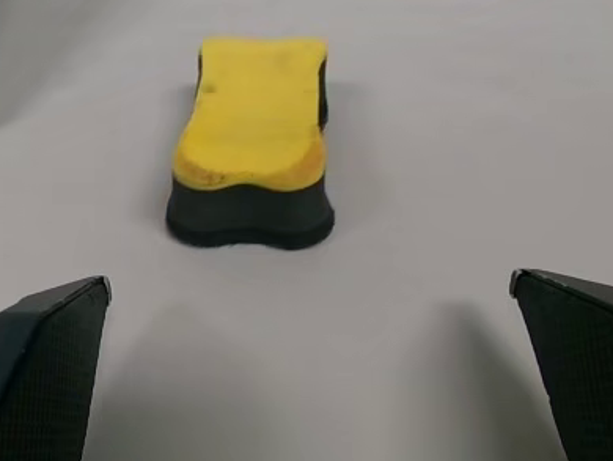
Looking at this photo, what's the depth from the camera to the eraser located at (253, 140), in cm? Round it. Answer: The camera is separated from the eraser located at (253, 140) by 13 centimeters.
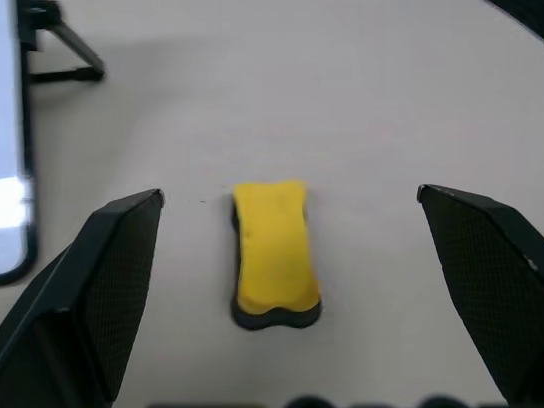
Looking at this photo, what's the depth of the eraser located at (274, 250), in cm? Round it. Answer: The camera is separated from the eraser located at (274, 250) by 18 centimeters.
